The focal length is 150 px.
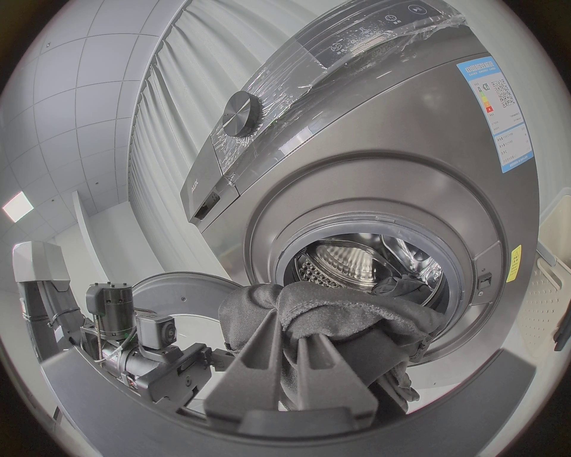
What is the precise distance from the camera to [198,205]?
0.292 metres

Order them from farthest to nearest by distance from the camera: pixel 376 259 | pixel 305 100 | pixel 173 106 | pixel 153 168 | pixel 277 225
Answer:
pixel 153 168 → pixel 173 106 → pixel 376 259 → pixel 277 225 → pixel 305 100

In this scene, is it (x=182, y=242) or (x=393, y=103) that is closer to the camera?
(x=393, y=103)

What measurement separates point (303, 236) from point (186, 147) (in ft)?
4.199

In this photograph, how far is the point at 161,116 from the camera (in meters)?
1.024

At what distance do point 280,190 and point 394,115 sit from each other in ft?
0.506

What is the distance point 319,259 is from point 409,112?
0.556 m

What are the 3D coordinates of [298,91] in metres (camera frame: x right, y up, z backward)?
(0.012, 0.136, -0.123)

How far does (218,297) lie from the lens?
0.280 m

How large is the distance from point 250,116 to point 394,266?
56.3 centimetres

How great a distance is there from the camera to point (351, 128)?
0.125m

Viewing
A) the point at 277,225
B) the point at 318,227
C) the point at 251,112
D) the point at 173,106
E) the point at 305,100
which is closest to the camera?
the point at 305,100

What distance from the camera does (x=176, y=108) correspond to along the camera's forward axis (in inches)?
35.18

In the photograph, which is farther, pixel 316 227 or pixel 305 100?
pixel 316 227

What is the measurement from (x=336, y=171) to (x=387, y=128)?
0.220 feet

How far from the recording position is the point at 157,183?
151.5 cm

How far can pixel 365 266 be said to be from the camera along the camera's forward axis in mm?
513

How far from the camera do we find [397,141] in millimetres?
110

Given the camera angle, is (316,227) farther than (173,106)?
No

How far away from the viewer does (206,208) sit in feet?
0.968

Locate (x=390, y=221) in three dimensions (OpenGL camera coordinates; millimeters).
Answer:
(113, 7, -148)

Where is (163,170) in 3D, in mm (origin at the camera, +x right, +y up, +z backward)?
(-1286, 607, -1307)

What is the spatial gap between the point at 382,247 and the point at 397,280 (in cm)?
11.2
